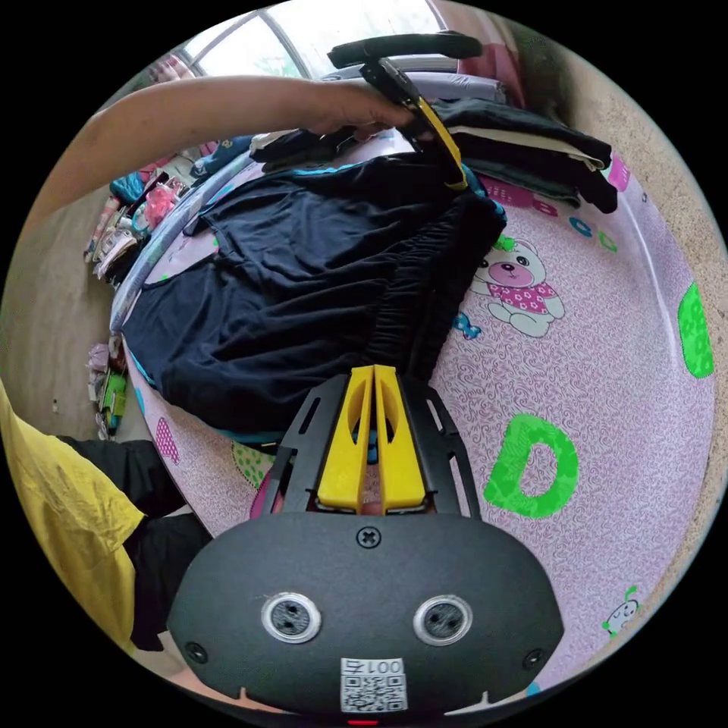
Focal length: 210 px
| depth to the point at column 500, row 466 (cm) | 14 |
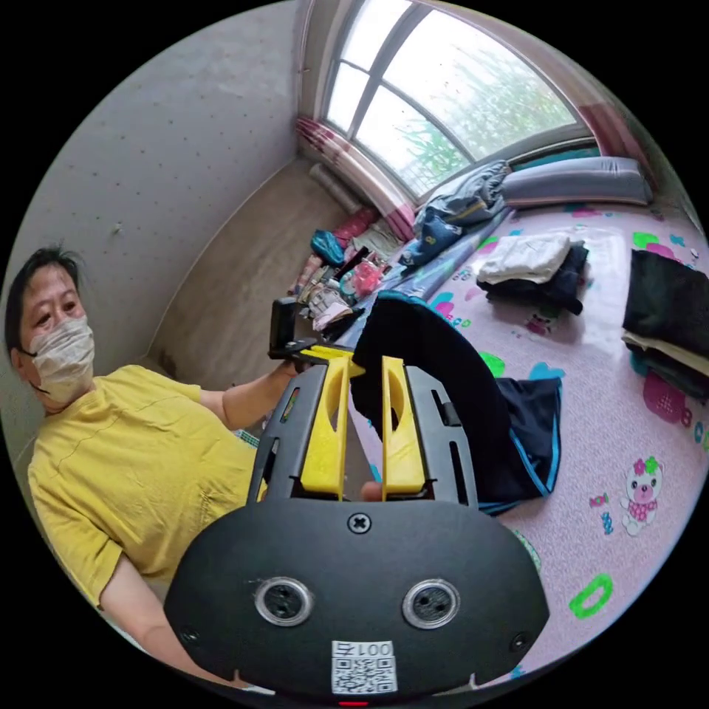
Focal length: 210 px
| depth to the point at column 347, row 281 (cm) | 211 |
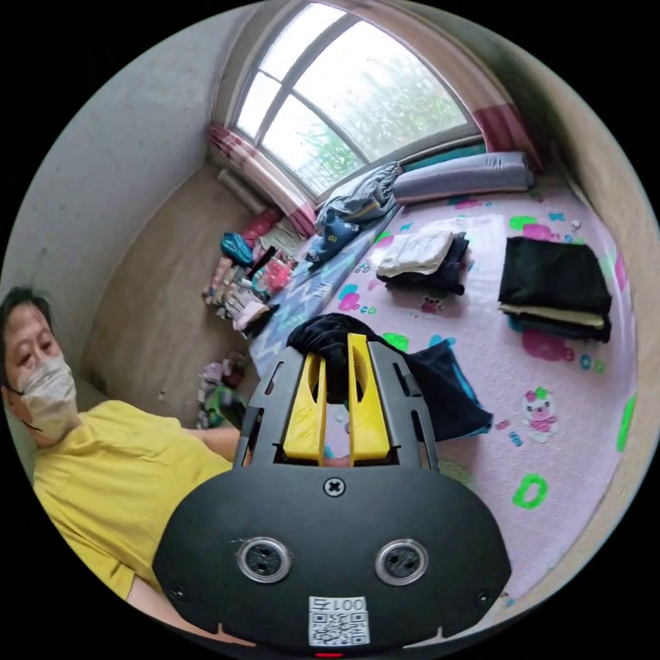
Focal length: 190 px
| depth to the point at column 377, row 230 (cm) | 127 |
